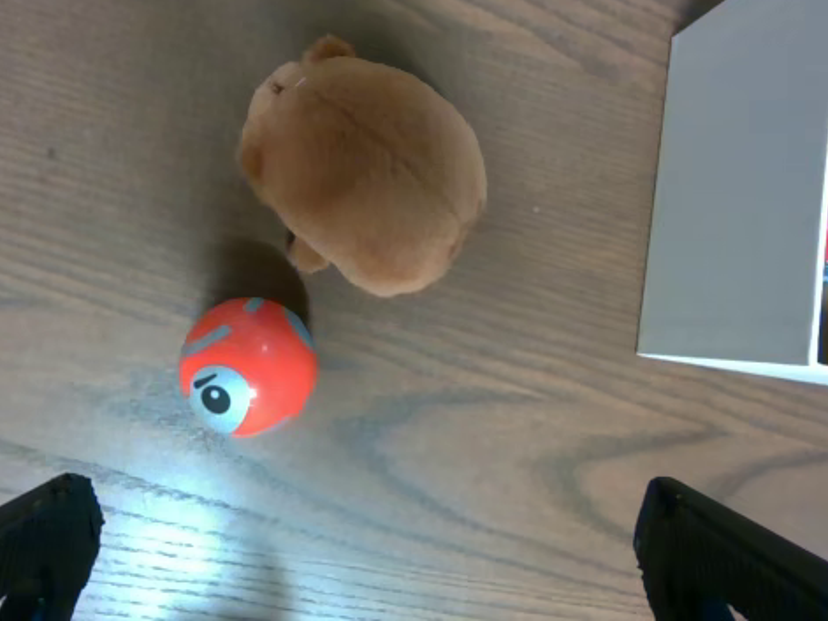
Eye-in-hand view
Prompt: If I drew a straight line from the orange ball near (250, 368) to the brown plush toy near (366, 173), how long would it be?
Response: About 8.6 cm, straight-line.

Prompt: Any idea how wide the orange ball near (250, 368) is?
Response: About 5.6 cm, judging by the image.

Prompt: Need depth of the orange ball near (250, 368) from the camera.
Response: The depth is 22.1 cm.

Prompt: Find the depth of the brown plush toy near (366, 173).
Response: That's 21.3 cm.

